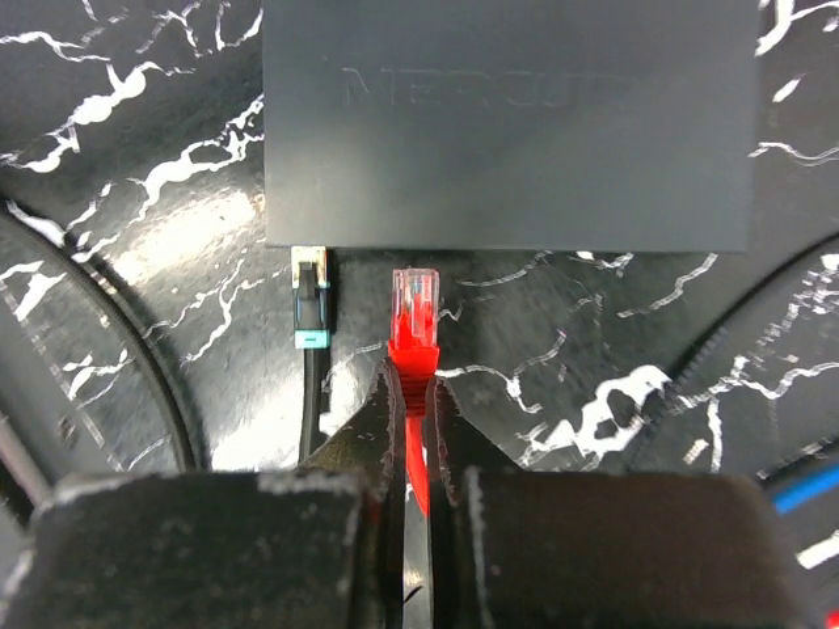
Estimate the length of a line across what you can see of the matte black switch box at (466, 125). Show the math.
Actual size ≈ 15.6 cm
Endpoints: (266, 125), (754, 125)
Size in the image = 754 - 266 = 488 px
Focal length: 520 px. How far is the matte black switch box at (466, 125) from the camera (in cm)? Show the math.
Distance = focal length * actual size / size in the image = 520 * 15.6 / 488 = 16.6 cm
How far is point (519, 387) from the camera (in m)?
0.196
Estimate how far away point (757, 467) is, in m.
0.203
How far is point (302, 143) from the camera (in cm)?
16.1
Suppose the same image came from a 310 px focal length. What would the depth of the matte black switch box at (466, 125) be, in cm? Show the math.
Distance = focal length * actual size / size in the image = 310 * 15.6 / 488 = 9.9 cm
